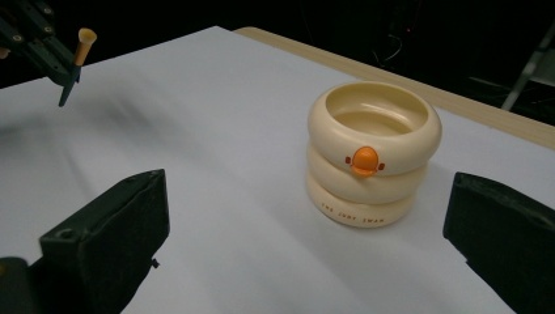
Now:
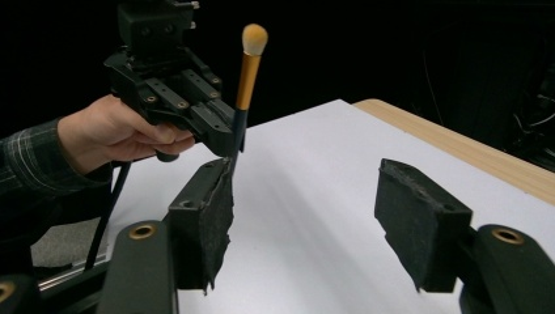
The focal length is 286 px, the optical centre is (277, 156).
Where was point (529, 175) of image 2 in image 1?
[363, 71]
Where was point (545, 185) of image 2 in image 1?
[372, 76]
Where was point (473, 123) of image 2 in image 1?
hidden
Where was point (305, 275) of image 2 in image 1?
[190, 155]
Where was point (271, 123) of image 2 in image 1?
[149, 51]
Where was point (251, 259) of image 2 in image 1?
[138, 154]
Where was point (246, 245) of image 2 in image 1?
[132, 145]
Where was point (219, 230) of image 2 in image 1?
on the gripper
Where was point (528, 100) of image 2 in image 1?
[381, 38]
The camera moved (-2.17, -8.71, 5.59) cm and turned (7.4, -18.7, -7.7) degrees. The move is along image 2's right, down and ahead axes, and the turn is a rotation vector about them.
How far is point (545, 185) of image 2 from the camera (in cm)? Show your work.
In image 1: (372, 76)
Lens distortion: small
Corrected for the turn = (372, 76) rotated by (-7.4, 18.7, 7.7) degrees = (498, 126)
Shift in y = 126 - 185 = -59 px
Pixels from centre = 126 - 156 = -30 px
Depth = (focal length × move down - pixels from centre × move ahead) / shift = (286 × (-8.71) - (-30) × 5.59) / (-59) = (-2491.06 - (-167.7)) / (-59) = -2323.36 / (-59) = 39.4 cm
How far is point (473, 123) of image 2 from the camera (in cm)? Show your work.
In image 1: hidden, so can't triangulate
Depth ≈ 128.7 cm
